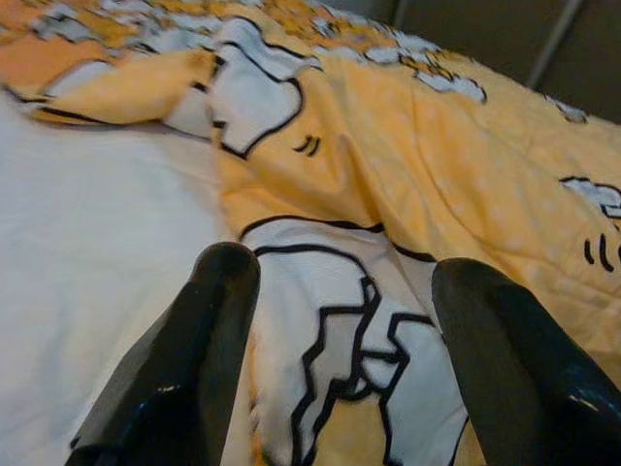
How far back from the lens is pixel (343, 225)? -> 10.5 inches
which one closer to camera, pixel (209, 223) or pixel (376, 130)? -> pixel (209, 223)
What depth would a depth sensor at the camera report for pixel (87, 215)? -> 10.2 inches
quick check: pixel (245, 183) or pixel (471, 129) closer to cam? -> pixel (245, 183)
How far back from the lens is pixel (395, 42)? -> 30.0 inches
